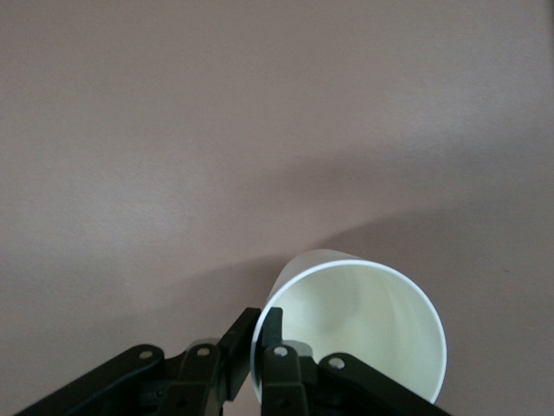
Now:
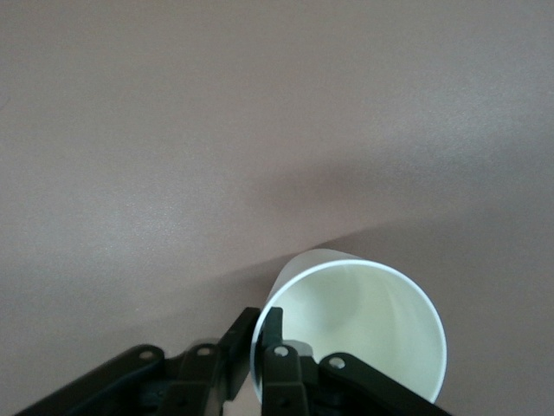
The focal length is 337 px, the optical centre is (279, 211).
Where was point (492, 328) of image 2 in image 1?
[444, 306]
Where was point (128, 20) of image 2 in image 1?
[120, 19]
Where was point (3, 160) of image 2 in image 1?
[3, 146]
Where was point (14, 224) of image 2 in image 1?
[13, 206]
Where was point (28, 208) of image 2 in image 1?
[26, 191]
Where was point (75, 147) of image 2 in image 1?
[70, 136]
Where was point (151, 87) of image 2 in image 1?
[140, 83]
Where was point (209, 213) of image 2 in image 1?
[193, 199]
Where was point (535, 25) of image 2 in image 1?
[489, 37]
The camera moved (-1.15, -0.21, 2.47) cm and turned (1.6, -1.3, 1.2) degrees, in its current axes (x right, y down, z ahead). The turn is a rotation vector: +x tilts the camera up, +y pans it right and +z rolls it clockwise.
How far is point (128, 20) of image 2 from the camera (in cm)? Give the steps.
Match in image 1: (120, 19)
Lens distortion: small
Without the rotation = (120, 19) rotated by (-1.6, 1.3, -1.2) degrees = (128, 36)
Shift in y = 36 - 20 = 16 px
Pixels from centre = 36 - 211 = -175 px
Depth = (focal length * move down - pixels from centre * move ahead) / shift = (337 * (-0.21) - (-175) * 2.47) / 16 = (-70.77 - (-432.25)) / 16 = 361.48 / 16 = 22.6 cm
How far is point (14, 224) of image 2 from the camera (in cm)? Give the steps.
Match in image 1: (13, 206)
Lens distortion: small
Without the rotation = (13, 206) rotated by (-1.6, 1.3, -1.2) degrees = (25, 221)
Shift in x = 25 - 14 = 11 px
Pixels from centre = 25 - 279 = -254 px
Depth = (focal length * move right - pixels from centre * move ahead) / shift = (337 * (-1.15) - (-254) * 2.47) / 11 = (-387.55 - (-627.38)) / 11 = 239.83 / 11 = 21.8 cm
